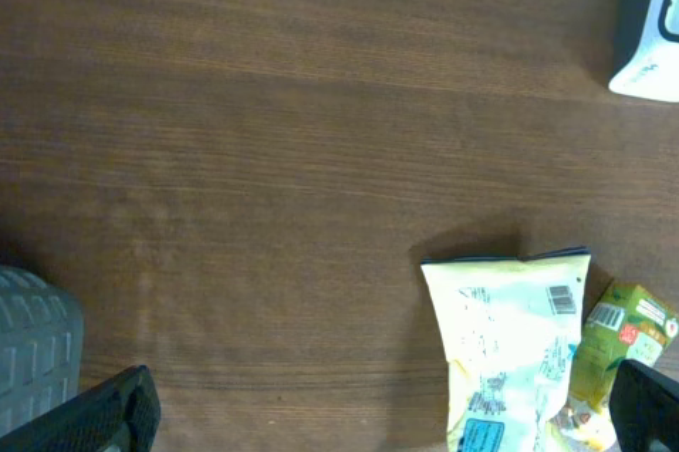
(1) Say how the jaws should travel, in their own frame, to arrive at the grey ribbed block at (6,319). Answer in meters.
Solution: 0.225 meters to the left, 0.096 meters down and 0.146 meters forward
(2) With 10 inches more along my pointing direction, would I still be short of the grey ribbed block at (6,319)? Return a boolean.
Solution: False
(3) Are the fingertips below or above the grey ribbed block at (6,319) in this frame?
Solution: Below
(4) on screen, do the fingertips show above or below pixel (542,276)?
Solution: Below
